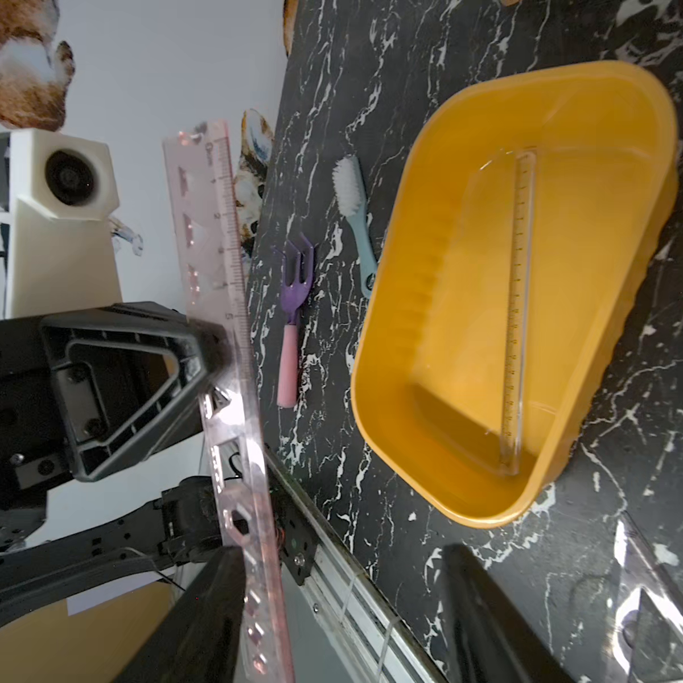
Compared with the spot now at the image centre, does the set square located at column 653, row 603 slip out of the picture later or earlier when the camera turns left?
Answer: Earlier.
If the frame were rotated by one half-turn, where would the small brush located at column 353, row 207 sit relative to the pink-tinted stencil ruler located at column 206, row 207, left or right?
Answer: Left.
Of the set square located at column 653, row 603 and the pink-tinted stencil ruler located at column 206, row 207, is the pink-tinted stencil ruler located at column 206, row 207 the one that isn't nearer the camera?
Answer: No.
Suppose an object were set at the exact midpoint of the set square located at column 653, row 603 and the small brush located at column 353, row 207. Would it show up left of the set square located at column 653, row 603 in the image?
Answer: Yes.
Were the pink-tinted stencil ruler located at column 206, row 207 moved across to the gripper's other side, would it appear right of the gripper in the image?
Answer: Yes.
